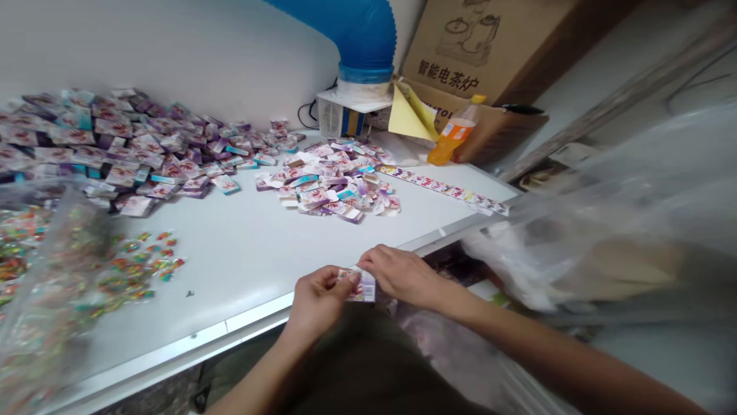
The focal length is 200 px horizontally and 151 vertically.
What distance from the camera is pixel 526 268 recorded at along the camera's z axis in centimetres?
42.0

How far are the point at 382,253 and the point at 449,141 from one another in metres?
0.530

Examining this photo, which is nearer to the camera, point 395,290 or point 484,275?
point 395,290

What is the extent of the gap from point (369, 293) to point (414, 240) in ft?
0.738

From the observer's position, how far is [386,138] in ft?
2.556

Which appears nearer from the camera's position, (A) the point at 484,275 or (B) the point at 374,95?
(B) the point at 374,95

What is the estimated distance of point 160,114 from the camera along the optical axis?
0.449m

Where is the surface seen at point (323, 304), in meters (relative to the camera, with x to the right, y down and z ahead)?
(-0.053, 0.148, 0.234)

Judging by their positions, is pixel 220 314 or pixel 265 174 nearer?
pixel 220 314

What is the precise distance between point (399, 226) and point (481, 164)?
0.644 metres

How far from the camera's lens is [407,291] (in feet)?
0.822

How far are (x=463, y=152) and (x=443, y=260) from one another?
2.061 ft

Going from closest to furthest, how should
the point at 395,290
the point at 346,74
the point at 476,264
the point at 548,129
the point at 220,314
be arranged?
the point at 395,290 → the point at 220,314 → the point at 346,74 → the point at 548,129 → the point at 476,264

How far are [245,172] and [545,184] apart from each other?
2.703 ft

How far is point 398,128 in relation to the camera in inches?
24.82

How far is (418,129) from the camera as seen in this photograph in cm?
68.3

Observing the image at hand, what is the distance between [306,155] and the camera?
54.8 cm

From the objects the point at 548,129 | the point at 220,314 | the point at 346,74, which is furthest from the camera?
the point at 548,129

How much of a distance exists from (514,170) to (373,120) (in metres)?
0.529

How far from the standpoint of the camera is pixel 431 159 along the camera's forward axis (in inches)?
27.92

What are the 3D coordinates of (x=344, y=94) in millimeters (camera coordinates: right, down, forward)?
(-70, -428, 572)

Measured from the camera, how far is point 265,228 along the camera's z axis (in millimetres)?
428

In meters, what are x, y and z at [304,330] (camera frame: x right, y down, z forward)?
(-0.069, 0.174, 0.214)
